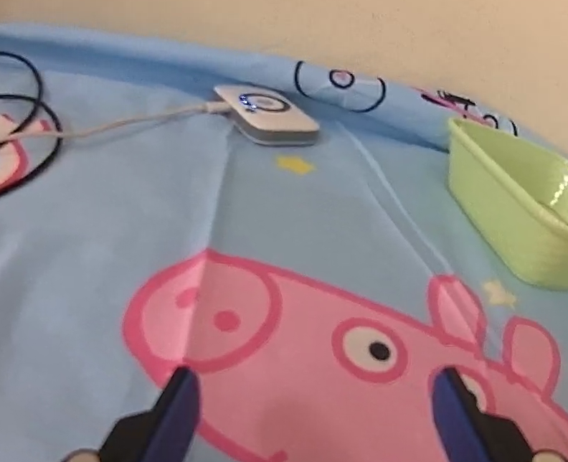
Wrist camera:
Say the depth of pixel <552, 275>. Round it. ~25 centimeters
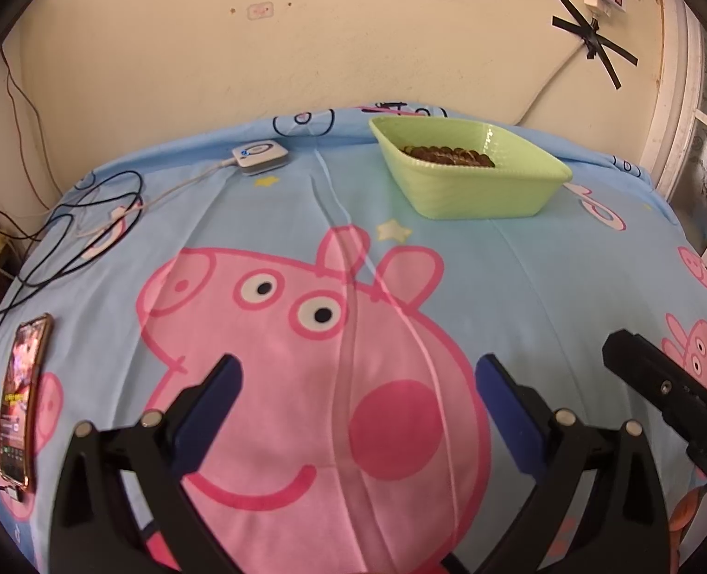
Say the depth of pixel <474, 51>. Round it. ~27 centimeters
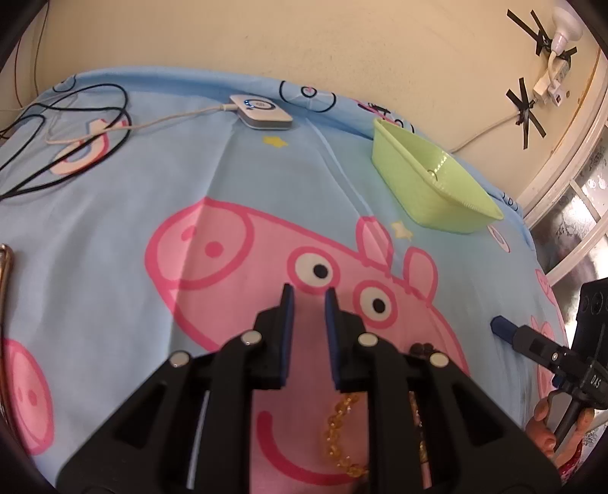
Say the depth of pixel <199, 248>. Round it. ~13 centimeters
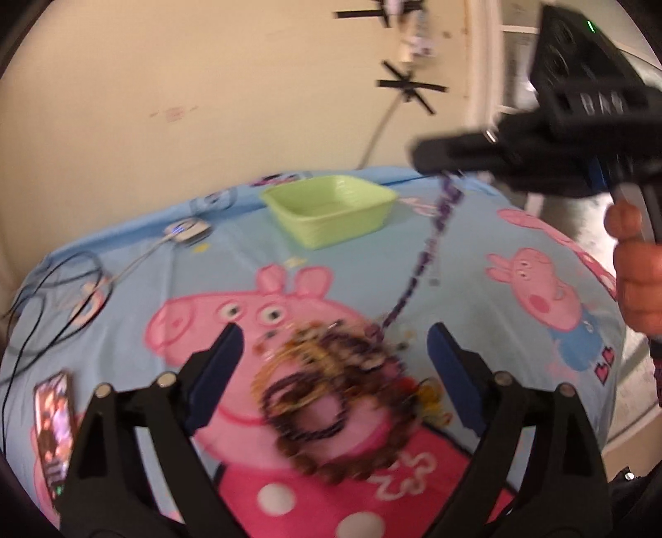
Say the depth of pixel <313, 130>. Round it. ~46 centimeters
